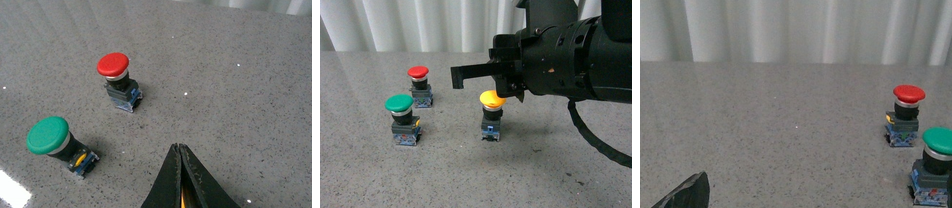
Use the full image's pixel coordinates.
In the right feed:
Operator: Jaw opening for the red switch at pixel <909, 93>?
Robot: 0.037 m
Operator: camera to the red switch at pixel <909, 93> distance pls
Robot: 0.353 m
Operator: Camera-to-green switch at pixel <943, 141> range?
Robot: 0.265 m
